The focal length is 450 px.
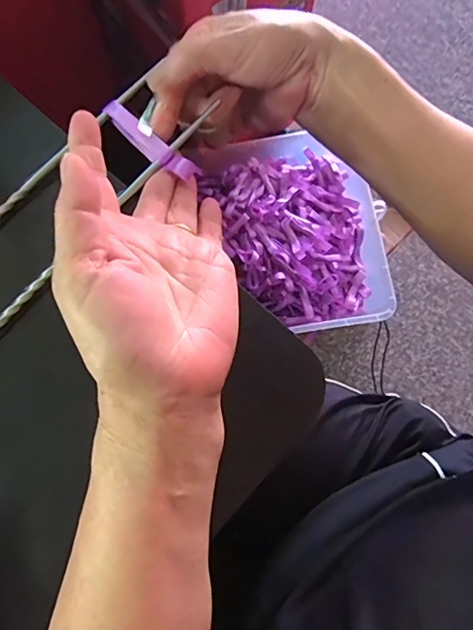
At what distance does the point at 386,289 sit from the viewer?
0.641 m

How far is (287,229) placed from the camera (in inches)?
25.26

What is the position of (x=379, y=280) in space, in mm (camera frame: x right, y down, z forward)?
(207, -51, 654)

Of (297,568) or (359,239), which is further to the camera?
(359,239)

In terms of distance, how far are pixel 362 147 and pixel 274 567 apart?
0.346 m

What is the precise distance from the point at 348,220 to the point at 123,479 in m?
0.579

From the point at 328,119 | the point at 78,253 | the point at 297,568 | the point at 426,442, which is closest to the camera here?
the point at 78,253

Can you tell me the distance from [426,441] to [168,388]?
33.0 cm

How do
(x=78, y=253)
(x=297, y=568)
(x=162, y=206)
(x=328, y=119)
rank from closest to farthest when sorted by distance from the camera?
(x=78, y=253), (x=162, y=206), (x=328, y=119), (x=297, y=568)

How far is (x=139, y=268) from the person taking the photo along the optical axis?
0.200 metres

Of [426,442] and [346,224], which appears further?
[346,224]

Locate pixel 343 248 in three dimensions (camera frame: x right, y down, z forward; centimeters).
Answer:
(16.3, -10.1, 68.7)

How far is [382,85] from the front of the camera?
295 millimetres

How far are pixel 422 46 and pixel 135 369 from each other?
1364mm

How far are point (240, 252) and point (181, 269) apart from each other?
0.412 m

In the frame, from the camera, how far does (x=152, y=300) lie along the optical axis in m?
0.194

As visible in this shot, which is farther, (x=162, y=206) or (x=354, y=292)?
(x=354, y=292)

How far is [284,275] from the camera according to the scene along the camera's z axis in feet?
2.036

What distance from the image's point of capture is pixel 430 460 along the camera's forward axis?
39.9 centimetres

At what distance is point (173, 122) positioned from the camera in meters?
0.278

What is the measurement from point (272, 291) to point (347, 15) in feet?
3.276

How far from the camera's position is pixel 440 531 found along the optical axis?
9.79 inches

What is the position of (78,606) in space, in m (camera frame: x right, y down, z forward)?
(-0.066, 0.122, 0.189)
